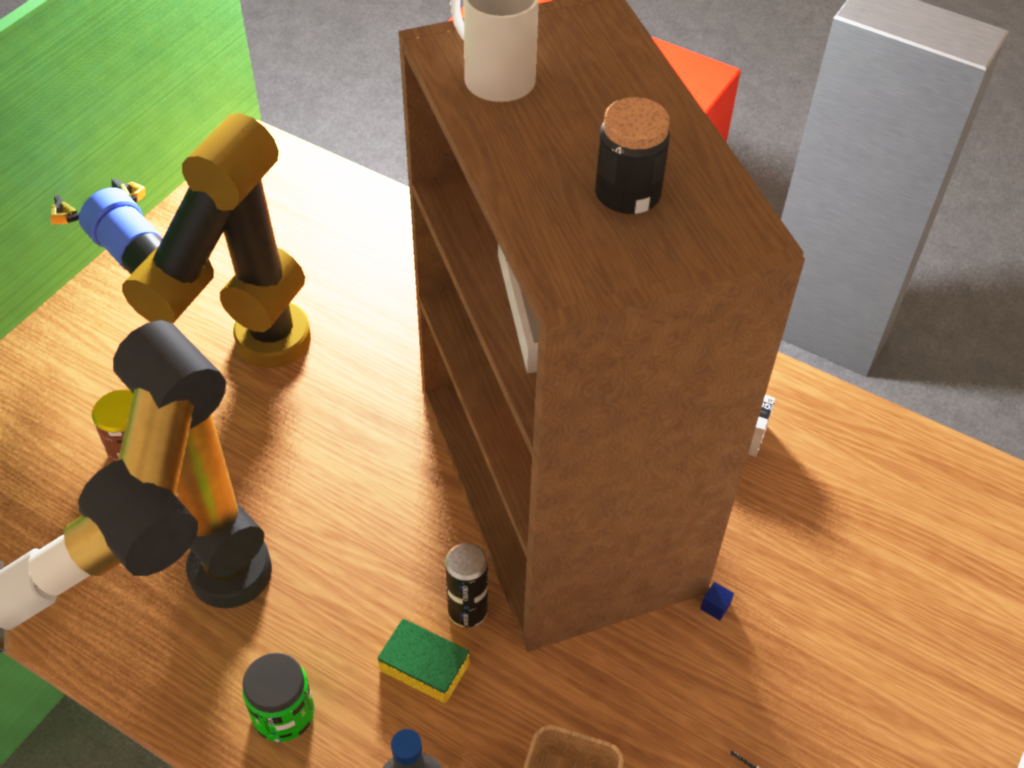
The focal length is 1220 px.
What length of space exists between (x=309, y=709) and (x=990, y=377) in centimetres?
218.8

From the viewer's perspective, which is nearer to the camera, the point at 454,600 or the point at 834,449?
the point at 454,600

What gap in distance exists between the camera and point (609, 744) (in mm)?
1427

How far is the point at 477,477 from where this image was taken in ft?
5.68

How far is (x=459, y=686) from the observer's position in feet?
5.10

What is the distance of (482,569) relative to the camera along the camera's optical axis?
150.9cm

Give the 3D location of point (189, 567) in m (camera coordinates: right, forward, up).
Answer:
(-0.427, 1.614, -0.243)

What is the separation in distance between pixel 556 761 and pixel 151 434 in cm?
63.7

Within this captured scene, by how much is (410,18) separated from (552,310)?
3.11 metres

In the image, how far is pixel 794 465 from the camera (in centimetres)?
177.5

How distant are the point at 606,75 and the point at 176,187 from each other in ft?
3.48

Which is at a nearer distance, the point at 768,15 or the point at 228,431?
the point at 228,431

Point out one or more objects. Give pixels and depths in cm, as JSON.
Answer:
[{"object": "jar", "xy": [278, 697], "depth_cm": 143.6}, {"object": "sponge", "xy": [423, 660], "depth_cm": 153.6}]

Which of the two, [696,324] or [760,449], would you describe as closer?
[696,324]

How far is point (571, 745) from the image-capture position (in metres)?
1.46

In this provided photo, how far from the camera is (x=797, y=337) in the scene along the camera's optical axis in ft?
10.18

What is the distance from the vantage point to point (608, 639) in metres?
1.60

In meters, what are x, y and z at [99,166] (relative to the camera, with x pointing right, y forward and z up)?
(-0.652, 1.925, 0.344)
